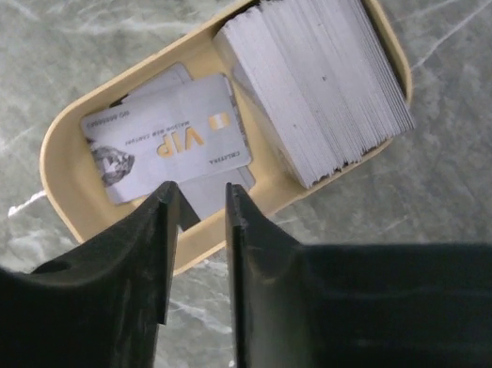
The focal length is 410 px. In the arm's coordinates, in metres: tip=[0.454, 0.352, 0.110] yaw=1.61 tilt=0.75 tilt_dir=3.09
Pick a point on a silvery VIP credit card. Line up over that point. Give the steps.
Silvery VIP credit card: at (166, 137)
Going straight down, the gripper lands at: (194, 152)
Gap right in the image ≈ -0.017 m
Gap up in the image ≈ 0.010 m
Image right, in the arm's axes = (cos(yaw), sin(yaw)) = (cos(1.61), sin(1.61)) = (-0.039, 0.999)
Image up, in the arm's axes = (-sin(yaw), cos(yaw)) = (-0.999, -0.039)
Move = gap right · image right + gap up · image up = -0.017 · (-0.039, 0.999) + 0.010 · (-0.999, -0.039) = (-0.009, -0.017) m
Goal = tip + move = (0.454, 0.352) + (-0.009, -0.017) = (0.445, 0.335) m
Length of the move = √((-0.009)² + (-0.017)²) = 0.019 m
Lined up to begin with (within 0.02 m)? 0.019 < 0.02, so yes
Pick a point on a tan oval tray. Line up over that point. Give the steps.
Tan oval tray: at (88, 213)
Going straight down, the gripper lands at: (194, 152)
Gap right in the image ≈ -0.061 m
Gap up in the image ≈ -0.032 m
Image right, in the arm's axes = (cos(yaw), sin(yaw)) = (cos(1.61), sin(1.61)) = (-0.039, 0.999)
Image up, in the arm's axes = (-sin(yaw), cos(yaw)) = (-0.999, -0.039)
Move = gap right · image right + gap up · image up = -0.061 · (-0.039, 0.999) + (-0.032) · (-0.999, -0.039) = (0.034, -0.060) m
Goal = tip + move = (0.454, 0.352) + (0.034, -0.060) = (0.488, 0.292) m
Length of the move = √(0.034² + (-0.060)²) = 0.069 m
Lined up to begin with (within 0.02 m)? 0.069 ≥ 0.02, so no
